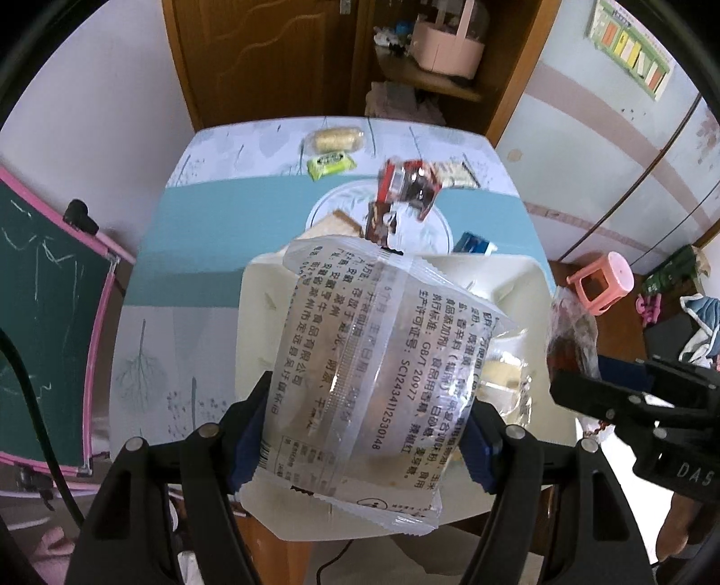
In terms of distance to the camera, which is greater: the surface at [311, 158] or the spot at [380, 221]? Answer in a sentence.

The surface at [311, 158] sits farther back.

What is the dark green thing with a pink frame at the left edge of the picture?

A chalkboard

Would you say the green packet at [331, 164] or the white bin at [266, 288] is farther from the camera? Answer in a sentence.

My answer is the green packet.

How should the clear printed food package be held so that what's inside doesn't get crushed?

Gently, with a light grip

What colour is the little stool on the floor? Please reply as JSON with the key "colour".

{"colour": "pink"}

